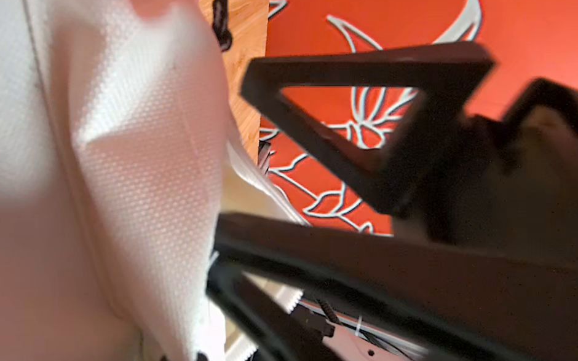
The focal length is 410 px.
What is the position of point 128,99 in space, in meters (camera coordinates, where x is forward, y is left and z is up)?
(0.072, 0.030, 0.014)

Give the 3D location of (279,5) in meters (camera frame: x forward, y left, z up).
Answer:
(0.603, 0.017, 0.241)

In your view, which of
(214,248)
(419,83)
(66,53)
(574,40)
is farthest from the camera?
(574,40)

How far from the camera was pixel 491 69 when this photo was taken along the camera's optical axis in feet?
0.491

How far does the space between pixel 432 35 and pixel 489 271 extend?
1.815ft

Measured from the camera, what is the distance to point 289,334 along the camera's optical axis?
0.344 ft

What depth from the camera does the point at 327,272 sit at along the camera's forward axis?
0.288 feet

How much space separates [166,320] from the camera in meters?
0.080

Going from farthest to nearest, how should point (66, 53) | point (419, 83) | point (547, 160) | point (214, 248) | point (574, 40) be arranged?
point (574, 40)
point (419, 83)
point (547, 160)
point (214, 248)
point (66, 53)

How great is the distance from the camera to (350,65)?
0.485ft

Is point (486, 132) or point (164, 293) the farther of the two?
point (486, 132)

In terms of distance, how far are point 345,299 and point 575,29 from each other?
58.5 centimetres

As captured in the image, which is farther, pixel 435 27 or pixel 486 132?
pixel 435 27

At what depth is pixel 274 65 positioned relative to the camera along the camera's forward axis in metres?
0.149

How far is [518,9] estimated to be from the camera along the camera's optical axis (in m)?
0.556

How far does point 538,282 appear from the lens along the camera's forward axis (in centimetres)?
8.7

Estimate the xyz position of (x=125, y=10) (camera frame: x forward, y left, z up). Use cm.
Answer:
(6.8, 2.9, 2.9)

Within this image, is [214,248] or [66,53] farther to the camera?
[214,248]

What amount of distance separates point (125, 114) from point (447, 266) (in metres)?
0.065

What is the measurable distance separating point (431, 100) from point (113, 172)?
0.118 m

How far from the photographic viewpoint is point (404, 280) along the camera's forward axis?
0.086m

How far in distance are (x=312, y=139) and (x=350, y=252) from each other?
8.3 cm

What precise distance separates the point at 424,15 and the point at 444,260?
550 millimetres
